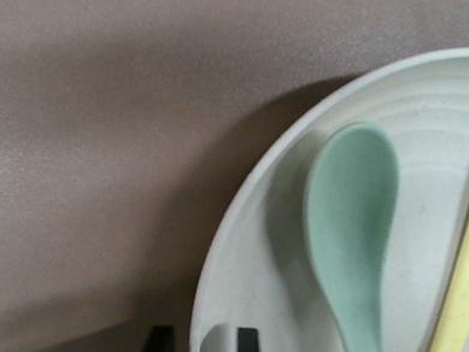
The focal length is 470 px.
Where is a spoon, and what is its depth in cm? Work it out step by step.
Position in the image: (352, 183)
Endpoints: (344, 349), (353, 124)
Size in the image = √((353 - 344)² + (349 - 124)²) = 225 px
Physical size ≈ 8.0 cm
Depth = focal length × physical size / size in the image = 470 × 8.0 / 225 = 16.7 cm
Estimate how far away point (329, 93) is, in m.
0.168
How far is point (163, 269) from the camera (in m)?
0.161
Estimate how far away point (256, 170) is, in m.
0.136
